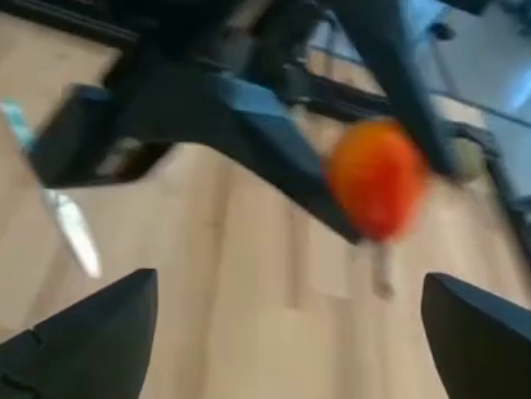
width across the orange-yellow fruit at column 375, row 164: 2.5 cm
